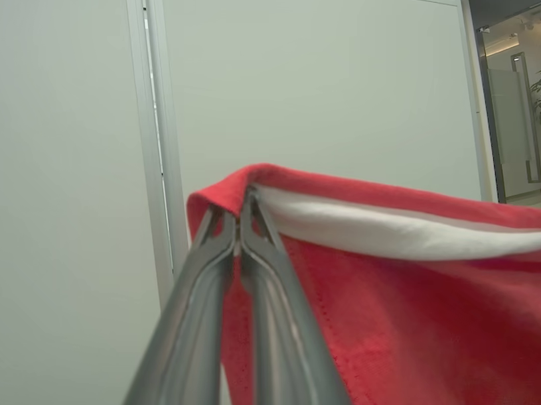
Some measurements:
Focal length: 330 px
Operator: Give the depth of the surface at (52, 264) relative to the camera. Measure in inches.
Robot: I'd estimate 21.2 inches.
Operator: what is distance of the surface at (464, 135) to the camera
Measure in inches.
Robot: Depth: 43.4 inches.
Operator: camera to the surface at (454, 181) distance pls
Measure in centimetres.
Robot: Roughly 106.5 centimetres from the viewpoint.
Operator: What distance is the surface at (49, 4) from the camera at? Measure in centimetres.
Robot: The camera is 52.8 centimetres from the surface at (49, 4).
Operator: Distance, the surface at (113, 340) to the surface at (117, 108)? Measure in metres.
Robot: The distance is about 0.444 metres.
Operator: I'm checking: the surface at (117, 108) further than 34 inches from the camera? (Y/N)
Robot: N
